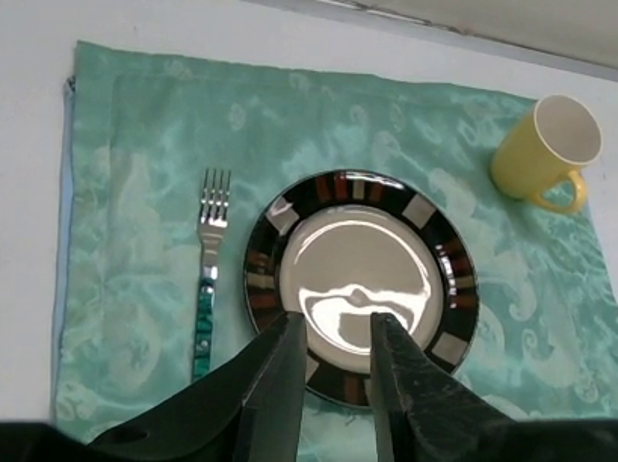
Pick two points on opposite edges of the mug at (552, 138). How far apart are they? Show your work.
Actual size ≈ 11.3 cm
Endpoints: (530, 202), (568, 96)
Apparent size = sqrt((568 - 530)^2 + (202 - 96)^2) = 113 px
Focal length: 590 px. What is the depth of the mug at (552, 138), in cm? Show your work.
Depth = focal length * actual size / apparent size = 590 * 11.3 / 113 = 59.0 cm
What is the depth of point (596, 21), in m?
0.74
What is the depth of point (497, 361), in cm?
56.7
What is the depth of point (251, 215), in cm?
53.2
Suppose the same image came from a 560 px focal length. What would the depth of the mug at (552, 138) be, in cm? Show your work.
Depth = focal length * actual size / apparent size = 560 * 11.3 / 113 = 56.0 cm
